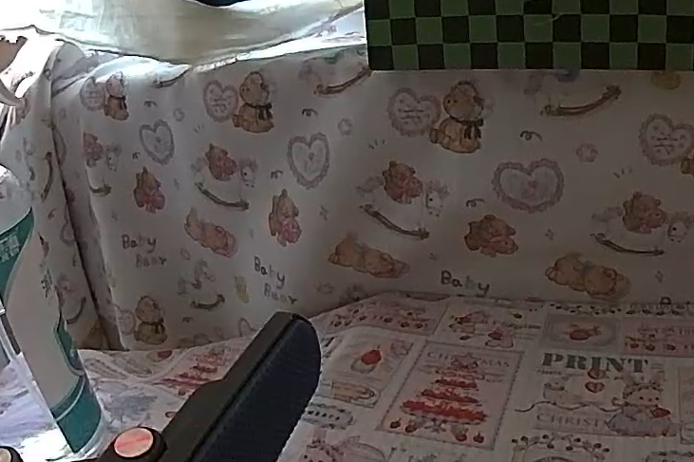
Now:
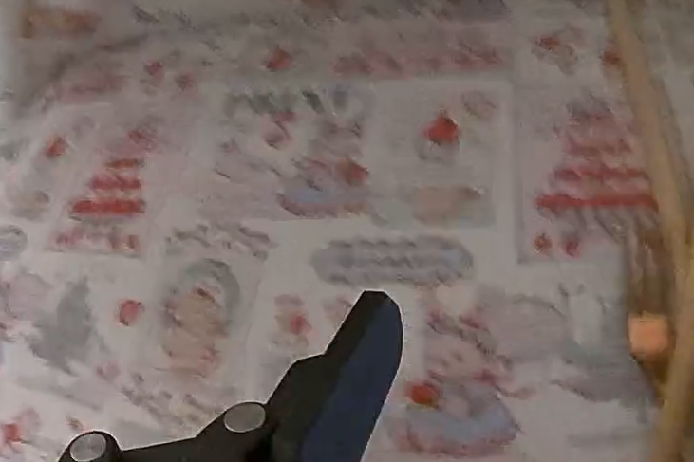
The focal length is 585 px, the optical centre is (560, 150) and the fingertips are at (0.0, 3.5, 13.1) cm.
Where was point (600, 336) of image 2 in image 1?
out of view
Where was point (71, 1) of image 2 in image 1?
[391, 249]
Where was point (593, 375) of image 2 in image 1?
out of view
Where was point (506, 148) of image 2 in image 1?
out of view
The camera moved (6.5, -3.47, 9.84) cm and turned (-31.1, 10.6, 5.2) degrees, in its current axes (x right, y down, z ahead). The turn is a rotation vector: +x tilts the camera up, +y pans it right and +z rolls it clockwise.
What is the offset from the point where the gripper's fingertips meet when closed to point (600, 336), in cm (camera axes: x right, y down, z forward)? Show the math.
In image 1: out of view, so can't triangulate
Depth by eye ≈ 14.2 cm
Right of the camera ≈ 1.0 cm
Down from the camera ≈ 4.7 cm
From the fingertips = (right, down, depth) - fingertips = (1.0, 4.7, 14.2) - (0.0, 3.5, 13.1) = (1.0, 1.2, 1.1) cm
Between the fingers? maybe
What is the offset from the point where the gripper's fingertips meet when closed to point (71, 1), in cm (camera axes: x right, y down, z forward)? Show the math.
In image 1: (391, 249)
Lens distortion: too large to triangulate
Depth by eye ≈ 19.0 cm
Right of the camera ≈ -22.3 cm
Down from the camera ≈ -6.8 cm
From the fingertips = (right, down, depth) - fingertips = (-22.3, -6.8, 19.0) - (0.0, 3.5, 13.1) = (-22.3, -10.3, 5.9) cm
Between the fingers? no
